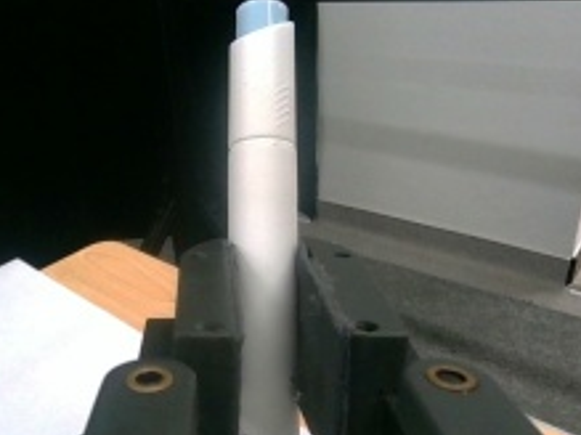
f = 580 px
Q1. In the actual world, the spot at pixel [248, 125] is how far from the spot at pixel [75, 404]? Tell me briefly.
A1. My estimate is 0.293 meters.

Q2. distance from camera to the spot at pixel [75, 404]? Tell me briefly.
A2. The camera is 0.336 meters from the spot at pixel [75, 404].

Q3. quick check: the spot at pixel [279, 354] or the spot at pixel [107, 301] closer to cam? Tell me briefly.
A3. The spot at pixel [279, 354], by the look of it.

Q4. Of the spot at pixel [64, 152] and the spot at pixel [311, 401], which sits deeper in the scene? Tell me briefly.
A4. The spot at pixel [64, 152] is further.

